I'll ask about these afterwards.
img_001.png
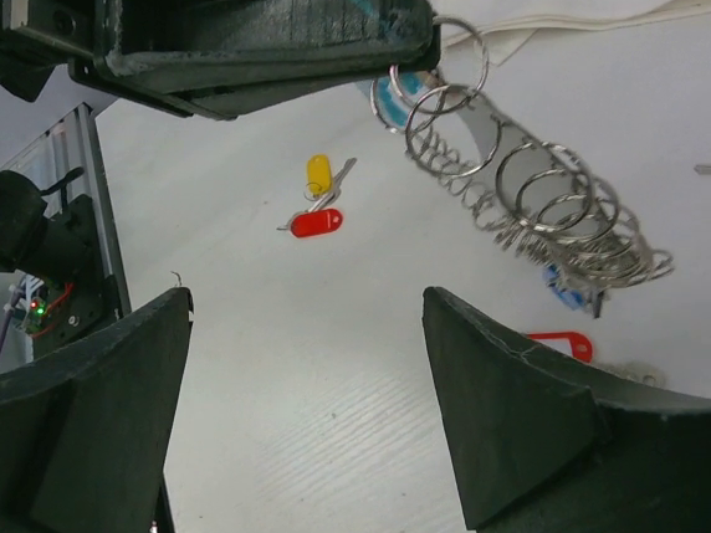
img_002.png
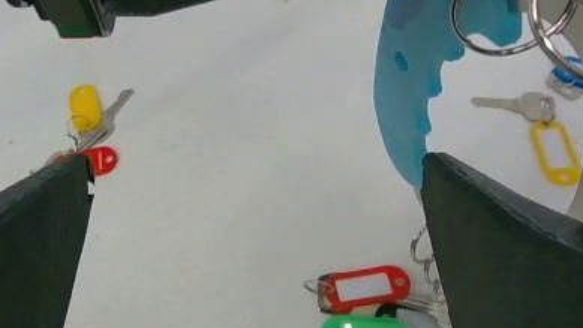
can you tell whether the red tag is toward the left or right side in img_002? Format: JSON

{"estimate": "left"}

